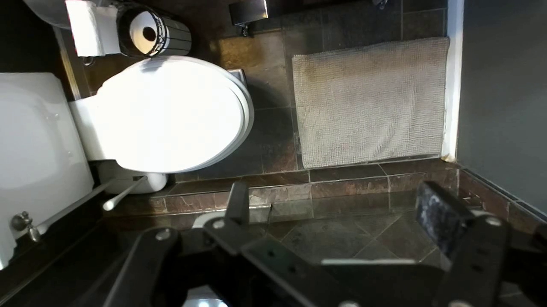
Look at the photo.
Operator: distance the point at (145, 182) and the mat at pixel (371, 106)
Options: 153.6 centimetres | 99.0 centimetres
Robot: 99.0 centimetres
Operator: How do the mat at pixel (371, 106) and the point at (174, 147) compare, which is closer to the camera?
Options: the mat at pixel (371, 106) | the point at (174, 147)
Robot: the point at (174, 147)
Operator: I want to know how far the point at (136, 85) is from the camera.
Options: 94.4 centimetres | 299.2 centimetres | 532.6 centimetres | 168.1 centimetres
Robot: 94.4 centimetres
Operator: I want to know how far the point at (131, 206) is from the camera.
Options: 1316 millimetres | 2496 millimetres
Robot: 1316 millimetres
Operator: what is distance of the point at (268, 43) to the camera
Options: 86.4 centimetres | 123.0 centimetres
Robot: 123.0 centimetres
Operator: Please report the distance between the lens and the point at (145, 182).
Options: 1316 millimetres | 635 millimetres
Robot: 1316 millimetres
